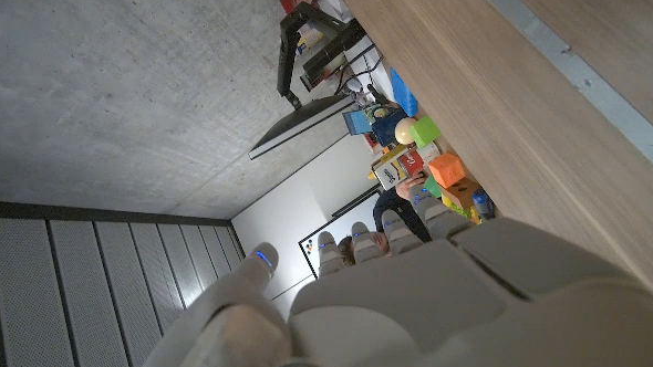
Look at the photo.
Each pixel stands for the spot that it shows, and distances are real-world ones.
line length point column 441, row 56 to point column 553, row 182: 18.7 cm
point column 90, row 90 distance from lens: 89.4 cm
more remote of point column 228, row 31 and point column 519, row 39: Point column 228, row 31
